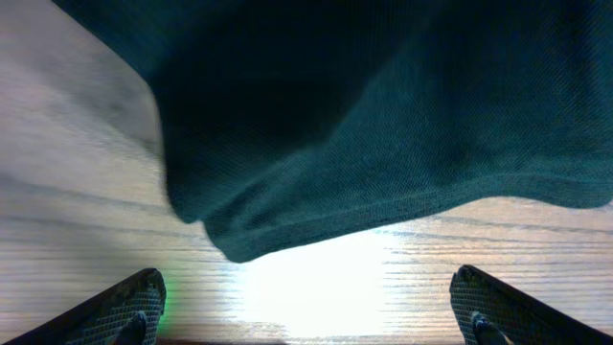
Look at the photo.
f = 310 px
Query: How far is the black T-shirt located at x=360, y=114 beyond where the jaws currently end, along the gripper axis, in mm? Just the number.
Result: 28
Query: Identify whether the black T-shirt is left or right of the gripper in the image.
Result: right
Query: How far above or below the gripper's pointing line is the black T-shirt in the wrist camera image, in mm? Just the number. Positive means up.
Result: +45
